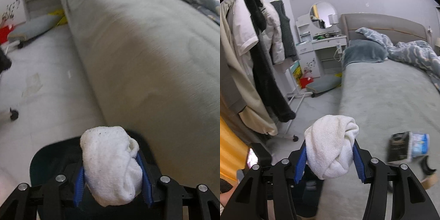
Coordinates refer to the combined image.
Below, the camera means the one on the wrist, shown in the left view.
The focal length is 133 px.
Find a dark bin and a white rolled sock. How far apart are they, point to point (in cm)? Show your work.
Dark bin: at (51, 162), depth ≈ 23.5 cm
White rolled sock: at (112, 166), depth ≈ 8.5 cm
Offset in the image plane ≈ 13.4 cm
Depth offset = 23.5 - 8.5 = 15.0 cm
Straight-line distance = √(offset in the image plane² + depth offset²) = √(13.4² + 15.0²) = 20.1 cm
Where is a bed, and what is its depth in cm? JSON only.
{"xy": [167, 63], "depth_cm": 15.8}
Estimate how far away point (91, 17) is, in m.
0.341
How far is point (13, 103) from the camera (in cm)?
53.2
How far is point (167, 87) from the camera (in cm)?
16.3
